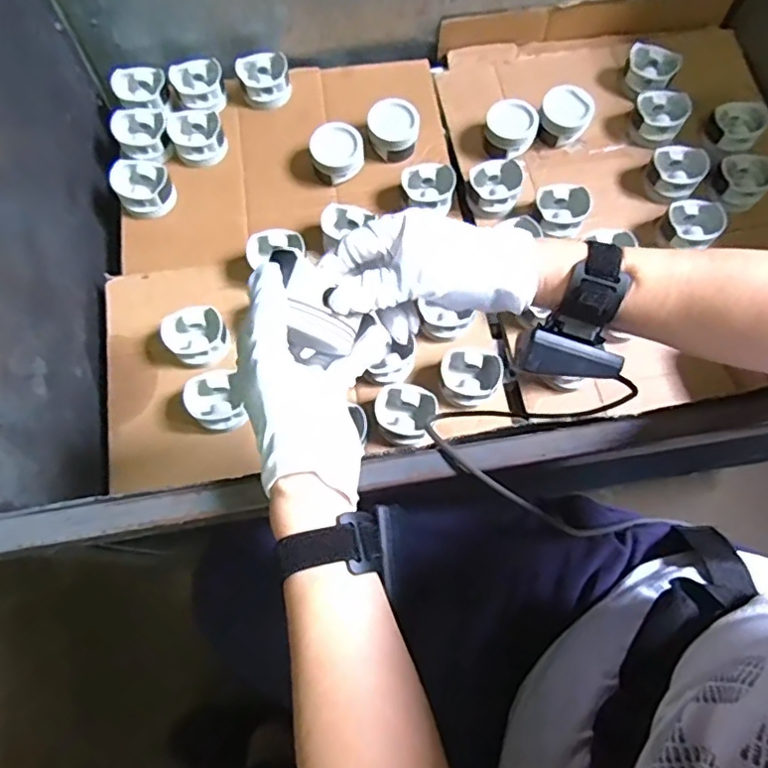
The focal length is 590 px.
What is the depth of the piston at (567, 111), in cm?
89.0
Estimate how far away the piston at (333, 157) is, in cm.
86.9
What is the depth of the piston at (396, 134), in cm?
88.5
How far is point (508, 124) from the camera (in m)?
0.854
